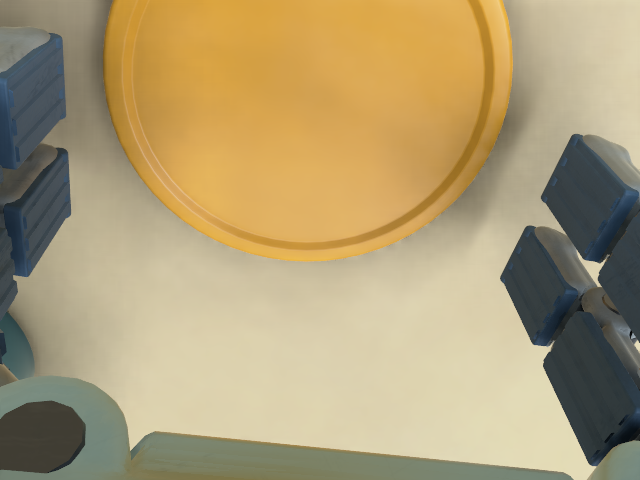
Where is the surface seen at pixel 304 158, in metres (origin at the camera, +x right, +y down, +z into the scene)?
(-0.004, -0.023, 0.160)

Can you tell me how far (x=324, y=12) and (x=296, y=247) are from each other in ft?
0.227

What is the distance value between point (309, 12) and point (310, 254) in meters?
0.071

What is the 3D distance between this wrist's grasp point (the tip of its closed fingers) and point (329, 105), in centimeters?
1.9

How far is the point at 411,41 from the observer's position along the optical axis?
14.2 cm

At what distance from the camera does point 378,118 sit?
0.154m

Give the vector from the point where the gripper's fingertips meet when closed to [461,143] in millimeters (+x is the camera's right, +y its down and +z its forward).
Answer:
(41, -9, 11)

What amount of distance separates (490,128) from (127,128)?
0.315ft

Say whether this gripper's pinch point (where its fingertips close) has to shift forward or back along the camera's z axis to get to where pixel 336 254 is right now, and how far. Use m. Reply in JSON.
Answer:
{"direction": "forward", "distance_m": 0.030}

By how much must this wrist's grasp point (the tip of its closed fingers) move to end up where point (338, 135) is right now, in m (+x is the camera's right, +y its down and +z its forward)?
(0.007, -0.011, 0.009)

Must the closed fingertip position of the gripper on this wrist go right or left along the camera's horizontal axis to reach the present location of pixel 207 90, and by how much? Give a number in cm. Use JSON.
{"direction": "left", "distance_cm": 2.7}

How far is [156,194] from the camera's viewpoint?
16.3cm

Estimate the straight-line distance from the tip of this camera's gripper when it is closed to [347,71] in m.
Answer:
0.027

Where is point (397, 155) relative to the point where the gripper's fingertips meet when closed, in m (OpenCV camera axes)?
(0.023, -0.006, 0.013)

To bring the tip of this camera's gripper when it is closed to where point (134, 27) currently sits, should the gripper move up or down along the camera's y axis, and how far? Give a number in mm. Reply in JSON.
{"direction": "up", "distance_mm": 33}

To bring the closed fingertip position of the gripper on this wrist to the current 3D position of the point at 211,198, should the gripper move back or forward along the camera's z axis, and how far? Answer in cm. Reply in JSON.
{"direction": "forward", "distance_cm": 1.9}

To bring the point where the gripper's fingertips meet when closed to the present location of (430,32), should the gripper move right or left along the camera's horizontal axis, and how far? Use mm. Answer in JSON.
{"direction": "right", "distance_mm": 29}

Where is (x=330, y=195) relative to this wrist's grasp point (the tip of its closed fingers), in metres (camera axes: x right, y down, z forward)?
(0.005, 0.004, 0.020)

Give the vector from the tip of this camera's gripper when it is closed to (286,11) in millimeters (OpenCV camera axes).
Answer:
(-6, -37, -11)

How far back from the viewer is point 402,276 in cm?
19.6
